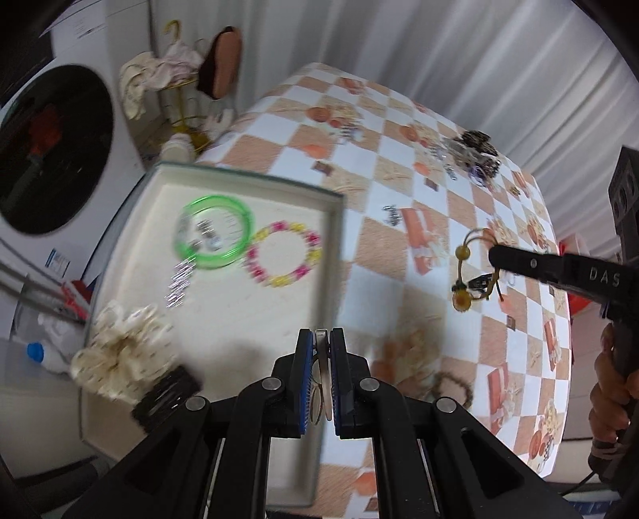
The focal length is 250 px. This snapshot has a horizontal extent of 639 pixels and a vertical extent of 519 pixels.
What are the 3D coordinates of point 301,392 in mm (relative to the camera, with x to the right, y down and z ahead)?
(-7, 40, 76)

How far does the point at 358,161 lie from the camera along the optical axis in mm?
323

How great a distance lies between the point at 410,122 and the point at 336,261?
0.402 meters

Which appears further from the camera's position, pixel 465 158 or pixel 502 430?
pixel 465 158

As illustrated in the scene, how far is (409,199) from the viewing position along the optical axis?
0.319 m

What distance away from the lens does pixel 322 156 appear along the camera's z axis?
308 millimetres

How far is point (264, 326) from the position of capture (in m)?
0.206

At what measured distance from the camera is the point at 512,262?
5.43 inches

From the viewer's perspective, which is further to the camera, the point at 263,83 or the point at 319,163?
the point at 263,83

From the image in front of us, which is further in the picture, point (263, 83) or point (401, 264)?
point (263, 83)

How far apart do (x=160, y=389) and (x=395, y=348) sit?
0.224 metres

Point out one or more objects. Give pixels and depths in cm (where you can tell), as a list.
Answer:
- silver chain (180, 280)
- thin metal bangle (320, 383)
- grey-rimmed tray (334, 248): 23.0 cm
- green bangle (214, 230)
- cream scrunchie (120, 359): 14.0 cm

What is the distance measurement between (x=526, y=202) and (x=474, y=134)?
0.731 feet

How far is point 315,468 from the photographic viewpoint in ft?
0.513

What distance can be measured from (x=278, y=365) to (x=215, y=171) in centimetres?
21.2

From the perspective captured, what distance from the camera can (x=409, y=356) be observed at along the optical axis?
0.765ft

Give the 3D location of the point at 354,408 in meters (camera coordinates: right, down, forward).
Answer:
(0.010, 0.044, 0.071)

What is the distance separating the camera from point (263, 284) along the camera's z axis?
0.219m
